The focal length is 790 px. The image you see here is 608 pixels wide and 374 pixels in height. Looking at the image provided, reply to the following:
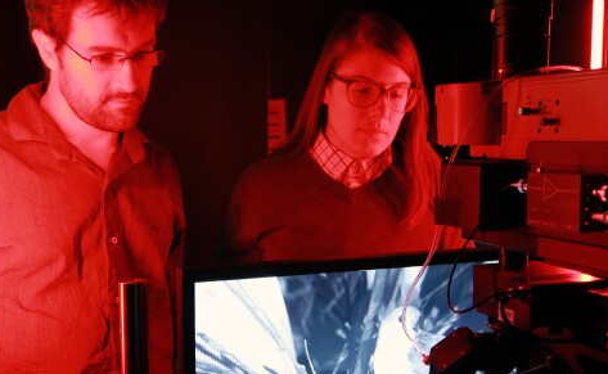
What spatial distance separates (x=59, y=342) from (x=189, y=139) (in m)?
0.46

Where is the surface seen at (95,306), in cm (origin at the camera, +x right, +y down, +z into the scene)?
(-39, 22, 146)

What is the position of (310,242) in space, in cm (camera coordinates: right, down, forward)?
(1, 12, 168)

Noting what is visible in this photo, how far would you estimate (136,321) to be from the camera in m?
1.14

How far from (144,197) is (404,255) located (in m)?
0.54

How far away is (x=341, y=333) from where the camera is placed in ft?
4.05

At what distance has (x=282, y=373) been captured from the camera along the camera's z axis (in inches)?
47.2

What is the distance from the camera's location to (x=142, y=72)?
1.51 meters

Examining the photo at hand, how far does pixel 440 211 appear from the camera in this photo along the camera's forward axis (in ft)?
2.90

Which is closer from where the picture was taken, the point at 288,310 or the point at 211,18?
the point at 288,310

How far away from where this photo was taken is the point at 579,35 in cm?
181

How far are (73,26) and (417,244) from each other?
0.84 m

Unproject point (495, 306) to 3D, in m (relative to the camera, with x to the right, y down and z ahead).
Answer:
(0.21, 0.13, 0.85)

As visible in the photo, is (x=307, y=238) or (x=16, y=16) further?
(x=307, y=238)

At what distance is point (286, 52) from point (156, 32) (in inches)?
10.5

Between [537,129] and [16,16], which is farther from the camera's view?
[16,16]

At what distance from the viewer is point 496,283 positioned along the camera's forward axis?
2.81 ft

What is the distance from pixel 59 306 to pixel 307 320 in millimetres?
510

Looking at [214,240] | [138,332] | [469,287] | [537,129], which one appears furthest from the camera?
[214,240]

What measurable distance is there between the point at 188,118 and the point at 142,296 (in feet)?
1.66

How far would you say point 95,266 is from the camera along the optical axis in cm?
147

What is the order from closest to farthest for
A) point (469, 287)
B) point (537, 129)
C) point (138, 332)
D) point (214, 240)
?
point (537, 129) < point (138, 332) < point (469, 287) < point (214, 240)

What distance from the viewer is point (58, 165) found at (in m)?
1.46
